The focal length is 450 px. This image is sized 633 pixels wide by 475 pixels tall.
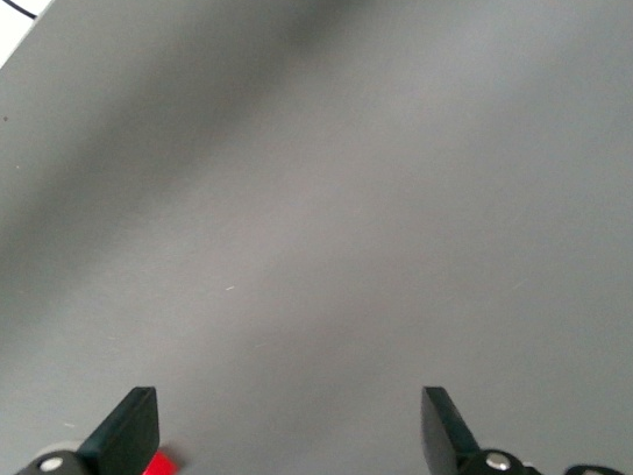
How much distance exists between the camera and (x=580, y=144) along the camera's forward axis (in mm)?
420

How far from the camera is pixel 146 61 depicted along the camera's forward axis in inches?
16.67

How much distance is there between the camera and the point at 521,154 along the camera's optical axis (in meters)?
0.424

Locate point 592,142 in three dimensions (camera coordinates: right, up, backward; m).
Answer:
(0.256, 0.088, -0.419)

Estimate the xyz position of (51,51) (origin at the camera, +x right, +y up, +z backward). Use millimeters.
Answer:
(-253, 178, -426)

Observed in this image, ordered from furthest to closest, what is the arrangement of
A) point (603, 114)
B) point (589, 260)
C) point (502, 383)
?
point (502, 383) > point (589, 260) > point (603, 114)

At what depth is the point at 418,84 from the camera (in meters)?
0.416

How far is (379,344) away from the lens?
471 millimetres

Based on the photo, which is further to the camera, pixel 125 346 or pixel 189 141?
pixel 125 346

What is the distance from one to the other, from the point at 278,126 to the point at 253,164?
44 mm

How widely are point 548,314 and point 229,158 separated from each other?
0.355 meters

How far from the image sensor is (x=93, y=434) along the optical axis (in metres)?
0.119

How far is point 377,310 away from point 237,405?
7.47 inches

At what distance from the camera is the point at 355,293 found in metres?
0.461

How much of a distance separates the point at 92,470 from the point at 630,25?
50.1cm

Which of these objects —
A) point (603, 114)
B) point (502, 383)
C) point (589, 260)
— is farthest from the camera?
point (502, 383)

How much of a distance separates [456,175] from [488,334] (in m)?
0.168

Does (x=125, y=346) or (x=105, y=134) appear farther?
(x=125, y=346)

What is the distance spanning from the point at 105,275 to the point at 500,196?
1.343 ft

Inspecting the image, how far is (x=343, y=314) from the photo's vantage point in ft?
1.529

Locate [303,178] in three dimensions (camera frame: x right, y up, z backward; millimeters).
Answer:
(-13, 57, -439)

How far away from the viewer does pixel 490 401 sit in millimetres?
478

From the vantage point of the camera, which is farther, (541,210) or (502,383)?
(502,383)
